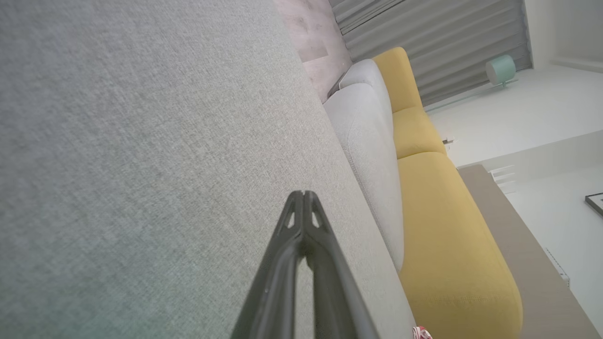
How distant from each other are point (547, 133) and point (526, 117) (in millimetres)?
398

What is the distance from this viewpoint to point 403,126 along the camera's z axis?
2.134 meters

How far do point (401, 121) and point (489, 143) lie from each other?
2.485ft

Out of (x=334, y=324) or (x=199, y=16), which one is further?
(x=199, y=16)

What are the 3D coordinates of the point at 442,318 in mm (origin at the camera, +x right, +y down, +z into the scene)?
(478, 473, 759)

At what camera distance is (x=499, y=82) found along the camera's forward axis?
8.366 feet

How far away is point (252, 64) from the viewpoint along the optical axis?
217 mm

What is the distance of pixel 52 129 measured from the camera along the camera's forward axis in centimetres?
8.9

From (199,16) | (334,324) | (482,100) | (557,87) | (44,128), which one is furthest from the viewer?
(482,100)

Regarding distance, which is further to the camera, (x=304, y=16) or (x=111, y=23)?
(x=304, y=16)

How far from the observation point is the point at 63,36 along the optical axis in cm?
9.8

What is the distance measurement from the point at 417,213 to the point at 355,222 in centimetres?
90.9

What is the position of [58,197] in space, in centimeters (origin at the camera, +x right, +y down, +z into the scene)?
(-9.7, 0.7, 8.7)

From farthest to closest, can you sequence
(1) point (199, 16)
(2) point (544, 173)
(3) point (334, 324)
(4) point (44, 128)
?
1. (2) point (544, 173)
2. (1) point (199, 16)
3. (4) point (44, 128)
4. (3) point (334, 324)

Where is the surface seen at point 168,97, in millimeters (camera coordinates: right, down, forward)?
(-79, -49, 135)

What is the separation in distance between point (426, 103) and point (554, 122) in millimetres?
1808

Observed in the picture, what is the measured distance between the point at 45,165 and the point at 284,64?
0.840 ft

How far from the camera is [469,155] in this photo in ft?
6.060

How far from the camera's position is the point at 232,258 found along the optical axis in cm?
14.5

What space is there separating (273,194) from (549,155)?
2245 millimetres

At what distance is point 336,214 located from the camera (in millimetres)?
282

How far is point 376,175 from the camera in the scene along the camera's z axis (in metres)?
0.712

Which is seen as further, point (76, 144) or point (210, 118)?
point (210, 118)
